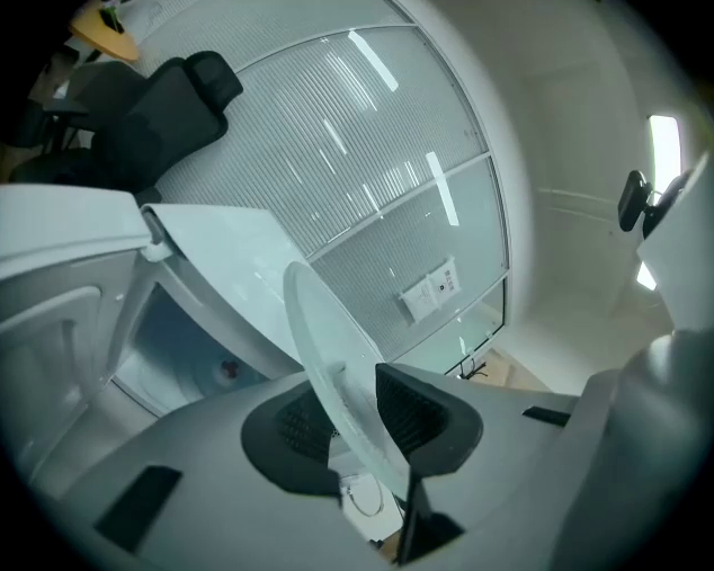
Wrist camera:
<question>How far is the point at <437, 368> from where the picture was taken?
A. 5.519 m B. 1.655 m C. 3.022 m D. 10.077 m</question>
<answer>B</answer>
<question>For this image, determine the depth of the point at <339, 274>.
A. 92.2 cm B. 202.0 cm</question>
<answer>A</answer>
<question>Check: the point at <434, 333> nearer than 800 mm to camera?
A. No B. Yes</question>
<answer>A</answer>
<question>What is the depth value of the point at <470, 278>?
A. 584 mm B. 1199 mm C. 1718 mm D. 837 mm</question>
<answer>B</answer>
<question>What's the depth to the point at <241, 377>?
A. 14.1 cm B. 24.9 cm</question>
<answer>B</answer>
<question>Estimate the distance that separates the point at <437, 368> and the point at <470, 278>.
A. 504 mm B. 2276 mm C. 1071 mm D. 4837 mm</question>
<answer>C</answer>
